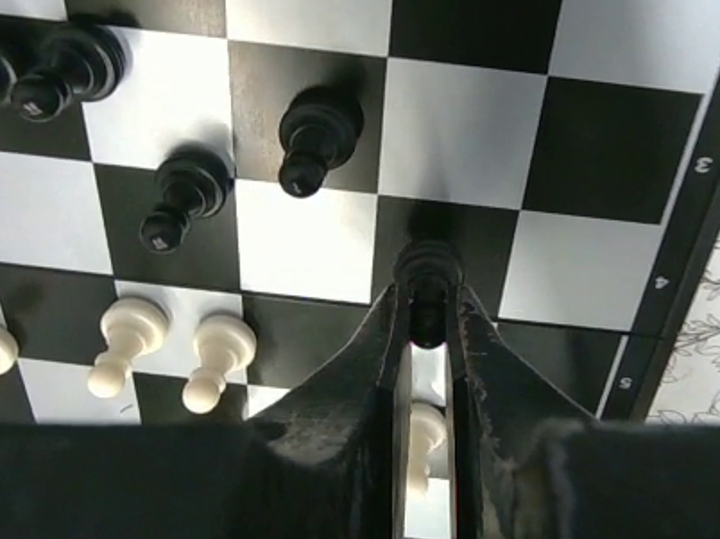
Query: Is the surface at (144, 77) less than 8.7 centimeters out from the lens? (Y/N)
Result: N.
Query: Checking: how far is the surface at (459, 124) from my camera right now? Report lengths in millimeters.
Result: About 141 millimeters.
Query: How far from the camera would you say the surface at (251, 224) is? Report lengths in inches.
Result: About 6.4 inches.
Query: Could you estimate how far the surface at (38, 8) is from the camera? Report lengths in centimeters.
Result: About 13.9 centimeters.
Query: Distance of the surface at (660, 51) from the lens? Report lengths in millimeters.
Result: About 126 millimeters.
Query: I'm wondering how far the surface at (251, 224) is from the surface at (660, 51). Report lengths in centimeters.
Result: About 9.5 centimeters.
